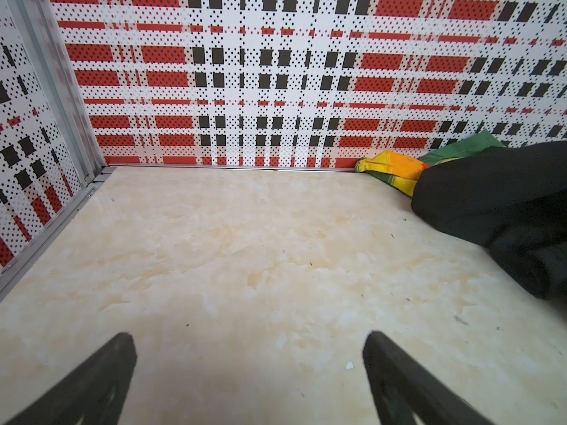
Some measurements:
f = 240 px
the smaller black garment at (502, 198) forward separation from fingertips along the tool axis (centimeters): 21
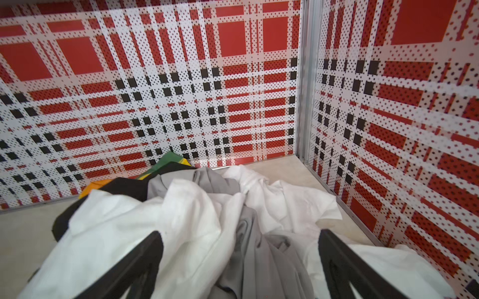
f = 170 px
the smaller black garment at (130, 187) forward separation from fingertips along the tool axis (centimeters): 19
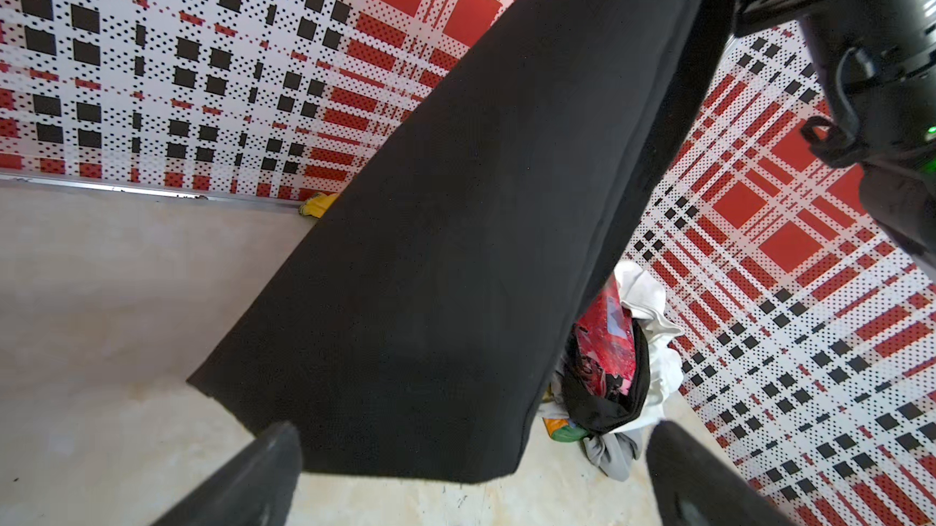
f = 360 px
the smaller black garment at (597, 413) forward separation from fingertips along the tool axis (centimeters): 26
